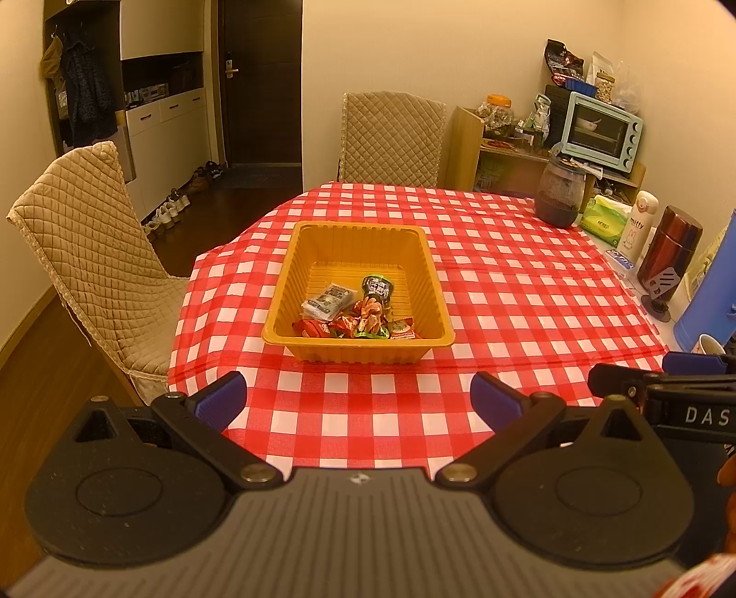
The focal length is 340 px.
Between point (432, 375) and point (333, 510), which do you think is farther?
point (432, 375)

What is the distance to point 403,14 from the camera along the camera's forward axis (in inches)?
46.22

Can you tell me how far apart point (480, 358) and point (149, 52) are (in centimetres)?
272.1

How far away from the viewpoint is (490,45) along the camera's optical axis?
1225 mm

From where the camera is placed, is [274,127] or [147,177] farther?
[274,127]

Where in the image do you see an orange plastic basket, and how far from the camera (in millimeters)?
(433, 285), 452 millimeters

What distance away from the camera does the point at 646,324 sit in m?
0.489

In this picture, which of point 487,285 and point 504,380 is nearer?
point 504,380

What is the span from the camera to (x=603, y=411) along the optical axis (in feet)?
0.237

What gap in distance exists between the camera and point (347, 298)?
0.484m

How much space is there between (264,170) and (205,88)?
1051mm

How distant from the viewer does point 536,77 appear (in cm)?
128.2

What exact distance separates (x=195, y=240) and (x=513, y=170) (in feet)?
6.496

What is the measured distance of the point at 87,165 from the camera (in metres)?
0.665

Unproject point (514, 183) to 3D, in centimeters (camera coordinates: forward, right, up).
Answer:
(158.8, 81.2, 55.5)

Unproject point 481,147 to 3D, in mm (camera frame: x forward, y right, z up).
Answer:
(1188, 478, 551)

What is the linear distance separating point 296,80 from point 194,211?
150.2 centimetres

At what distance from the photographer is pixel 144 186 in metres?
2.034
